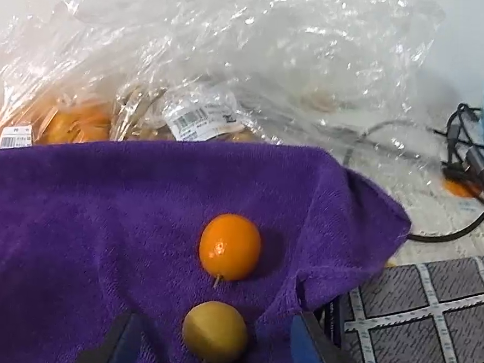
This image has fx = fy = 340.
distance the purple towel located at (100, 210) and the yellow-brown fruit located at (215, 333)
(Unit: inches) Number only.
5.0

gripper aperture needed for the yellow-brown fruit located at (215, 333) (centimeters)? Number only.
2.8

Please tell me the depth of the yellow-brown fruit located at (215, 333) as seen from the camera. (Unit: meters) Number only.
0.130

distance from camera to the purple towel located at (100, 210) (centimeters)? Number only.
21.6

